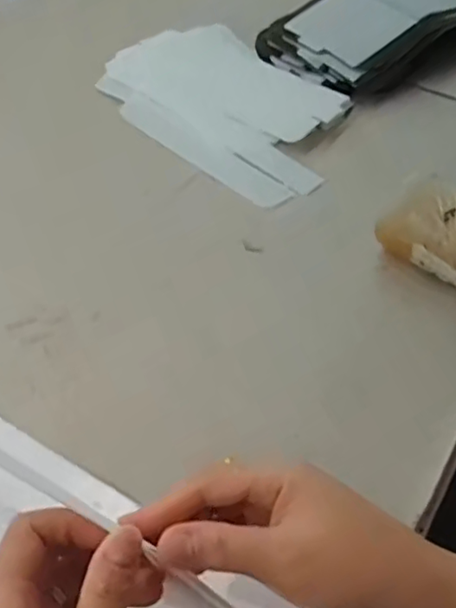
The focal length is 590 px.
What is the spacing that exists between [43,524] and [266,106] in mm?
490

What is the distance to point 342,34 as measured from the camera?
65.3cm

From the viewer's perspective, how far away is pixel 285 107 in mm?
613

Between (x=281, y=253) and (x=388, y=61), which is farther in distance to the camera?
(x=388, y=61)

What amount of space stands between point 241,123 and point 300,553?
466mm

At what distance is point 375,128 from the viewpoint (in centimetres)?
59.3

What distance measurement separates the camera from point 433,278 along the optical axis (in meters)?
0.455

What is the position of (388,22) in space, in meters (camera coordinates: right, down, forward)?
(0.178, -0.311, 0.662)

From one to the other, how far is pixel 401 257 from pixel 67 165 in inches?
12.17

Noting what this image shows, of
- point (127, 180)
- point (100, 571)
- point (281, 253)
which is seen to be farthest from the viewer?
point (127, 180)

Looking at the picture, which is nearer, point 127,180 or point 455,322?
point 455,322

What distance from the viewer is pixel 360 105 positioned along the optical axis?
0.632 metres

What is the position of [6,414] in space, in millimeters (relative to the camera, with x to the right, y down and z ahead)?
(-148, 74, 398)

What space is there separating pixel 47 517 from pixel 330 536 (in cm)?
11.6

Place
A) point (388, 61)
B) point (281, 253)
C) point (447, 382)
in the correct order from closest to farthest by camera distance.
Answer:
1. point (447, 382)
2. point (281, 253)
3. point (388, 61)

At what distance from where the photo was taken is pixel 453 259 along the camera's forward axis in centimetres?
43.1

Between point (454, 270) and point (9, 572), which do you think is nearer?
point (9, 572)

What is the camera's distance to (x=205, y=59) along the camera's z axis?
0.668 m

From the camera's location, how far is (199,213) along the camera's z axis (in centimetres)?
52.1

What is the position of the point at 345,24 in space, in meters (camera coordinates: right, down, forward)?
(0.129, -0.306, 0.659)

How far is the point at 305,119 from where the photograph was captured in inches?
23.42

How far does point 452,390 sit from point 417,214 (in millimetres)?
133

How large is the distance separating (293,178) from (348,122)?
10.6 cm
